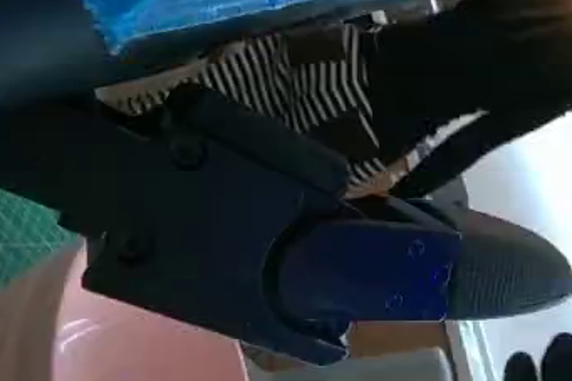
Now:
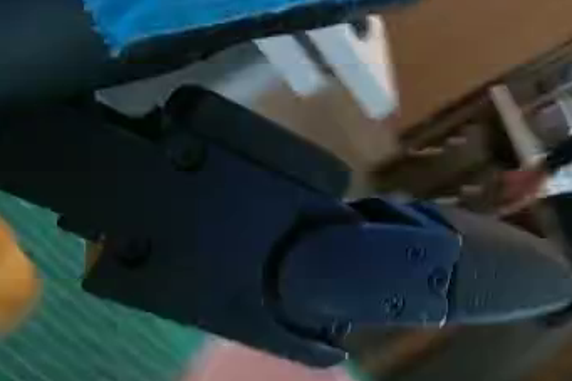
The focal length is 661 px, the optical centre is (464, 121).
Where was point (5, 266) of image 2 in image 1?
out of view
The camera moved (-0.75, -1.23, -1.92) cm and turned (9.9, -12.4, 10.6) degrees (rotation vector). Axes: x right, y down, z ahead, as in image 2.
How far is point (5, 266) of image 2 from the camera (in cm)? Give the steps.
Same point in image 1: out of view, so can't triangulate
Depth by eye: about 27.5 cm
